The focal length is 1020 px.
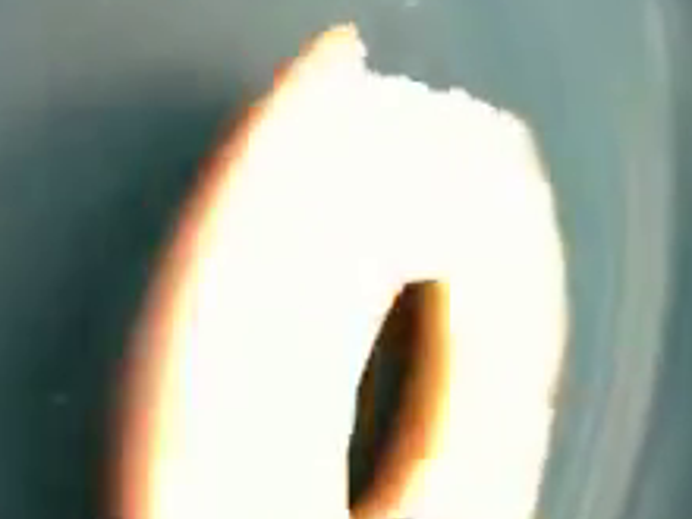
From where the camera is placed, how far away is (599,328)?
200mm

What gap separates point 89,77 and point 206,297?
0.033m

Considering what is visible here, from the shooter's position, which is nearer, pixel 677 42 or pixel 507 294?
pixel 507 294

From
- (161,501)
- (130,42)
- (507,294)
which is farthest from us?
(507,294)

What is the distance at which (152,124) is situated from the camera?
0.131m

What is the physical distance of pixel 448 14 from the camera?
0.169 m

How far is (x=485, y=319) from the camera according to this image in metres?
0.157

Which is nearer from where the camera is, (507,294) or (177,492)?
(177,492)

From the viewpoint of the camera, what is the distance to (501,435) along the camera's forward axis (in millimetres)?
165

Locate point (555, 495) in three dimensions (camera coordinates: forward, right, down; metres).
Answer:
(0.192, 0.038, 0.043)

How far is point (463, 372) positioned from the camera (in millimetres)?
155

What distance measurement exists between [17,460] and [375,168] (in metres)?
0.058

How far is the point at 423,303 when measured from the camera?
0.495 feet

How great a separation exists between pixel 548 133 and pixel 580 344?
0.039 m

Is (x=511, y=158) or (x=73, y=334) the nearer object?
(x=73, y=334)

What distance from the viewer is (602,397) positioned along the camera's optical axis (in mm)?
202

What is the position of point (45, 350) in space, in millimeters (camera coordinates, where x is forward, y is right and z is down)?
(120, -36, 11)

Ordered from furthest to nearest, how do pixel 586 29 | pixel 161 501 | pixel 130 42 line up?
pixel 586 29 > pixel 130 42 > pixel 161 501

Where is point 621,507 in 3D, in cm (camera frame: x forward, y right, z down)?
(20.7, 5.3, 4.9)

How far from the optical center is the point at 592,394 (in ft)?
0.655

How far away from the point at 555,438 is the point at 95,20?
0.370ft

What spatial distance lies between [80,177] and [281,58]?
3.7 cm

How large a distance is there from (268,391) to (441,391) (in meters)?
0.042
